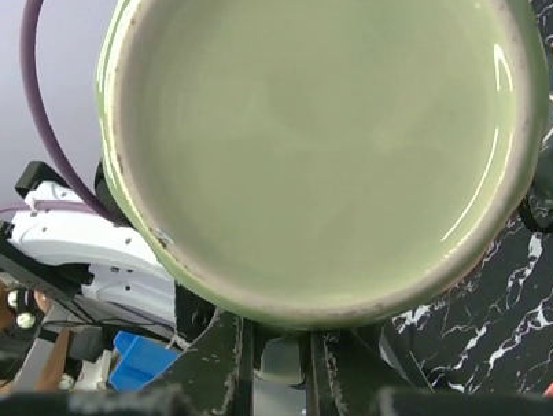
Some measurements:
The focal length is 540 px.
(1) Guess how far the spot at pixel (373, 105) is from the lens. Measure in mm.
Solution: The spot at pixel (373, 105) appears at a camera distance of 89 millimetres.
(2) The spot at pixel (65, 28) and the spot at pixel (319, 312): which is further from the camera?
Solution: Given the spot at pixel (65, 28) and the spot at pixel (319, 312), the farther one from the lens is the spot at pixel (65, 28).
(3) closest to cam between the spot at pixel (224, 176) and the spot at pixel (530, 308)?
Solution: For the spot at pixel (224, 176) versus the spot at pixel (530, 308), closer to the camera is the spot at pixel (224, 176).
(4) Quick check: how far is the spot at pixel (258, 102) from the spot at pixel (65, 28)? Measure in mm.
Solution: The distance of the spot at pixel (258, 102) from the spot at pixel (65, 28) is about 724 millimetres.
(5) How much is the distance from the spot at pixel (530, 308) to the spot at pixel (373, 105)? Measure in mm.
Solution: The distance separating the spot at pixel (530, 308) and the spot at pixel (373, 105) is roughly 475 millimetres.
